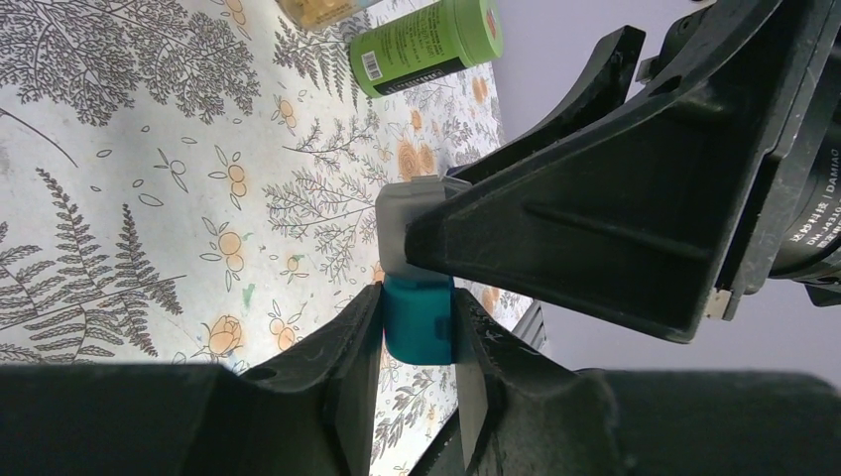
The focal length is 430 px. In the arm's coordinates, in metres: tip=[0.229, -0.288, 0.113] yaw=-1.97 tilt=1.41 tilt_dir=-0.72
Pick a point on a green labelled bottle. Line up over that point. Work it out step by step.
Green labelled bottle: pixel (442, 40)
Where the gripper would land: (416, 296)
Gap right in the image ≈ 0.080 m
Gap up in the image ≈ 0.197 m
Image right, in the arm's axes = (cos(yaw), sin(yaw)) = (cos(-1.97), sin(-1.97)) = (-0.389, -0.921)
Image up, in the arm's axes = (-sin(yaw), cos(yaw)) = (0.921, -0.389)
Move = gap right × image right + gap up × image up = 0.080 × (-0.389, -0.921) + 0.197 × (0.921, -0.389) = (0.150, -0.150) m
Goal = tip + move = (0.229, -0.288) + (0.150, -0.150) = (0.379, -0.438) m
Length of the move = √(0.150² + (-0.150)²) = 0.212 m
Lined up to begin with (within 0.02 m)? 0.212 ≥ 0.02, so no
